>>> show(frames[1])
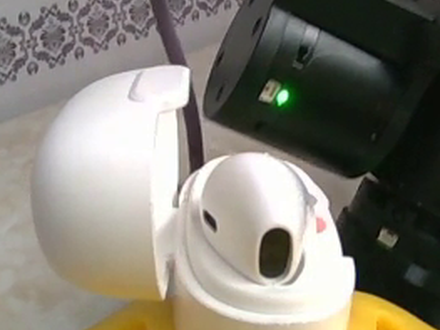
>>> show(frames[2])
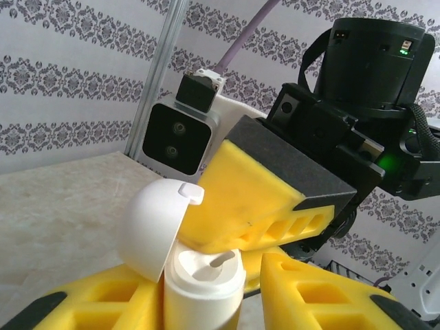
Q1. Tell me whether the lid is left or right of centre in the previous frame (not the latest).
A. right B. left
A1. B

